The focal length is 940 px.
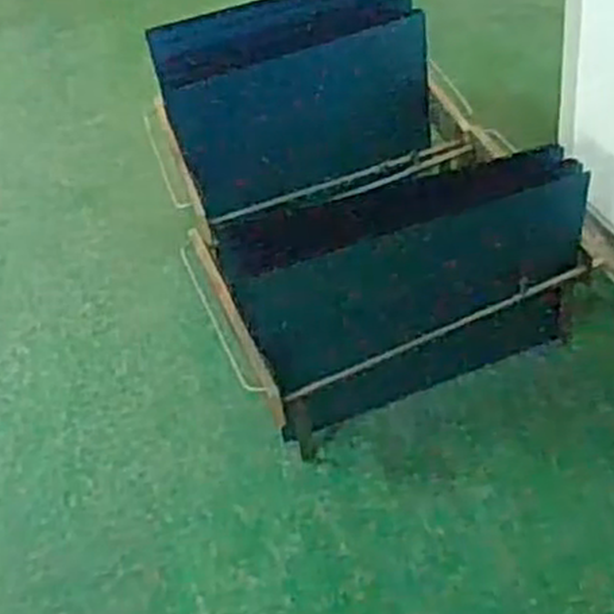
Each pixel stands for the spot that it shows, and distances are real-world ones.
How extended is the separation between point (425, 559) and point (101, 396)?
0.739 meters

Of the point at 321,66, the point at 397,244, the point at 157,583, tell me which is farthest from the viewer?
the point at 321,66

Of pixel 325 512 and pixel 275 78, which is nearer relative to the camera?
pixel 325 512

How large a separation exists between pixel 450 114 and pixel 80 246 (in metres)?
0.923

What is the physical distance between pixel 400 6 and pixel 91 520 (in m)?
1.213

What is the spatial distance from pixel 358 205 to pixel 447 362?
0.424 metres

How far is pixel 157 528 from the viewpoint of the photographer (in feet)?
5.598

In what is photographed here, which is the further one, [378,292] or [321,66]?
[321,66]

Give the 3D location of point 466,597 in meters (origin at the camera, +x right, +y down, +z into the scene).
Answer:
(0.251, 0.449, 1.520)

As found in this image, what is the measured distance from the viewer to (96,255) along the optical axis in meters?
2.211

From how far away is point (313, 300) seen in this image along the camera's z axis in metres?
1.917

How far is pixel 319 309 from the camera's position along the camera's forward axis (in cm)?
191.0

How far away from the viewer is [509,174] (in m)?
1.796

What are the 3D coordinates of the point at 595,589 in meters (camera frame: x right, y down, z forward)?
(0.479, 0.462, 1.593)

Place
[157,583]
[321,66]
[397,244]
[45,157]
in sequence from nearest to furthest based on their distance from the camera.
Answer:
[157,583]
[397,244]
[321,66]
[45,157]

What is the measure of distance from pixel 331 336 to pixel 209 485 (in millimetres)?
379

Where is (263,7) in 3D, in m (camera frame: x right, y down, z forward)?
(-0.097, -0.676, 2.073)

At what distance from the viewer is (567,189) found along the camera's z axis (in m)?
1.686

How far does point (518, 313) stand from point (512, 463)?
27.6 centimetres

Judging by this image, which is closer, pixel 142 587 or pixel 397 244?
pixel 142 587

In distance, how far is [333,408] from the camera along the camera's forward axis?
1.758m

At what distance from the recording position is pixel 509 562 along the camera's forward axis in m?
1.581

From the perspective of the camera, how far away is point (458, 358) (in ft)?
5.748
